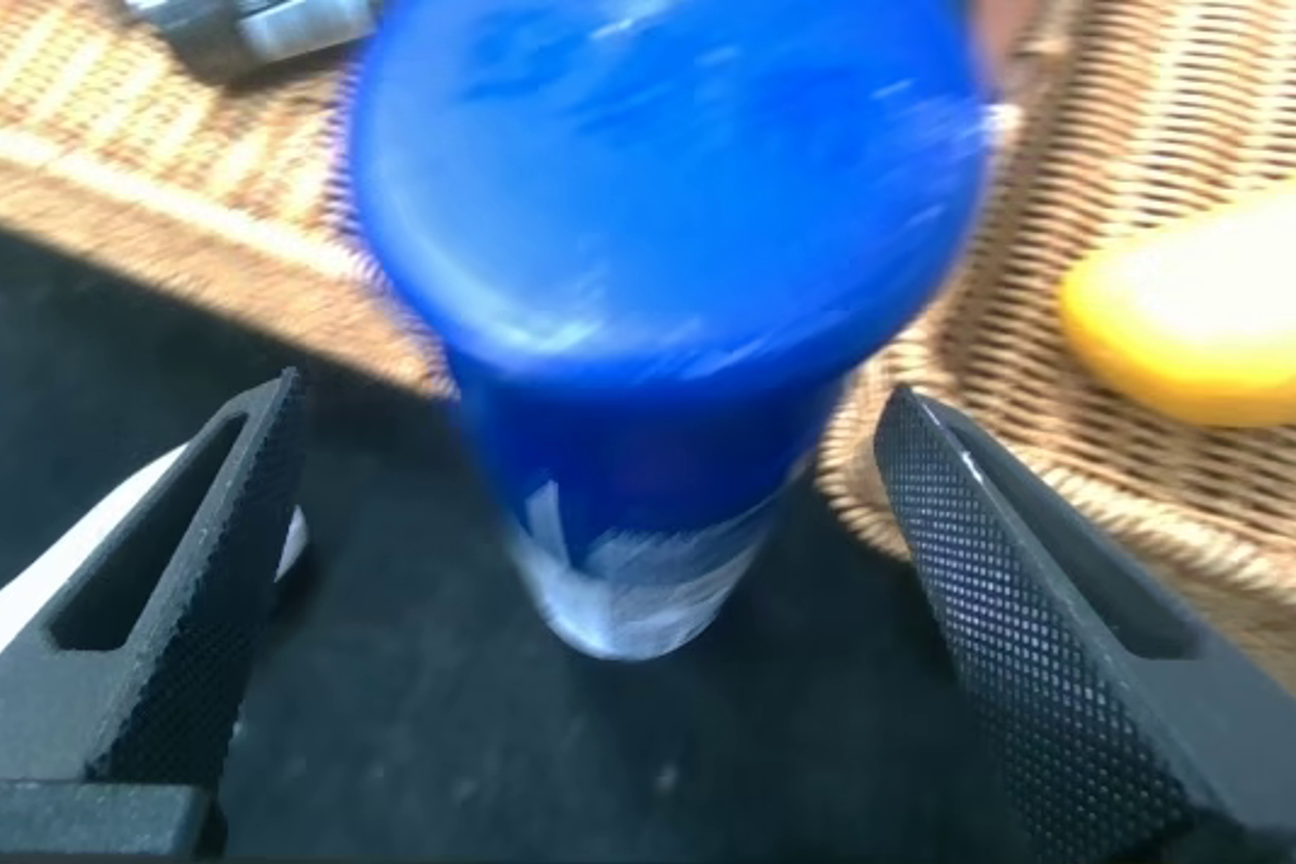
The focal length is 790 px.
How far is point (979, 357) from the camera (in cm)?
22.1
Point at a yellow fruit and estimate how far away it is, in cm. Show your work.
Location: (1188, 302)
Edges: (1188, 219), (1188, 421)
Size in pixels = 421 - 219 = 202 px
Actual size ≈ 4.8 cm
Distance from the camera = focal length · actual size / size in pixels = 790 · 4.8 / 202 = 18.8 cm
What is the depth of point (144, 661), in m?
0.075
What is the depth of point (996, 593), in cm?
9.6
